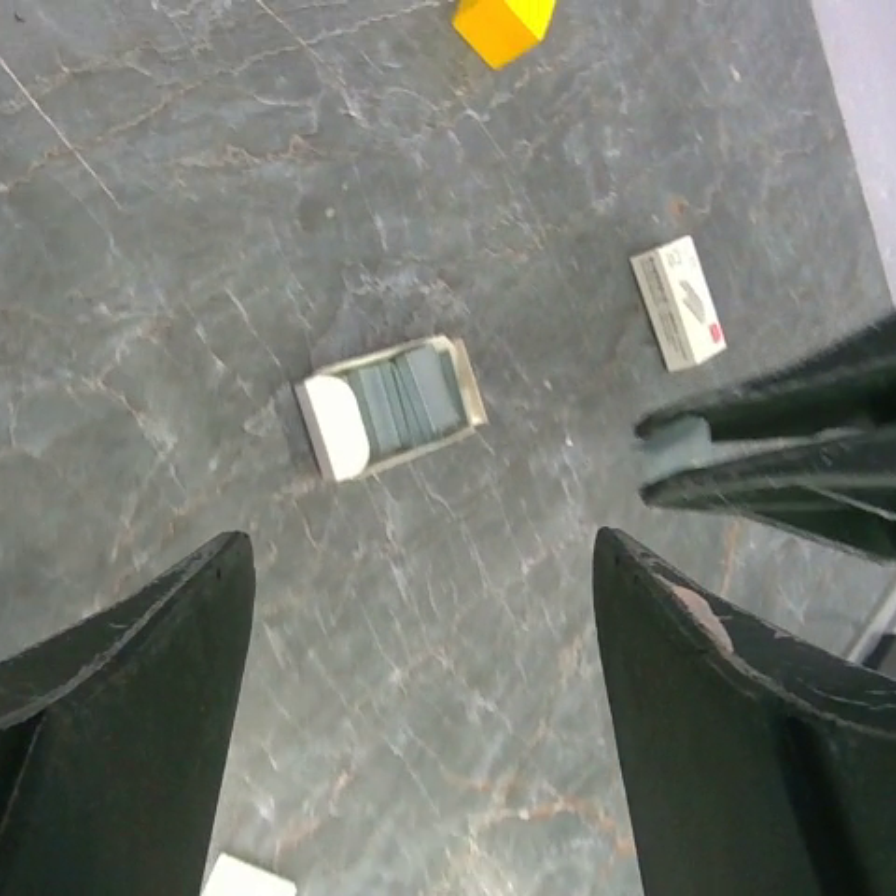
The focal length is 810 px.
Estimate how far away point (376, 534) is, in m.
0.252
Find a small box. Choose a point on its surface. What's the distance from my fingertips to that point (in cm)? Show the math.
Where the fingertips would meet: pixel (419, 551), depth ≈ 14.9 cm
Small box: pixel (667, 269), depth ≈ 35.3 cm
Forward = object depth - fingertip depth = 35.3 - 14.9 = 20.4 cm
Right of the fingertips ≈ 10.6 cm
Down from the fingertips ≈ -9.8 cm
Distance = sqrt(forward^2 + right^2 + down^2) = sqrt(20.4^2 + 10.6^2 + (-9.8)^2) = 25.0 cm
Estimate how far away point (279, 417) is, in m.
0.234
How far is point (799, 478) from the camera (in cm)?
19.2
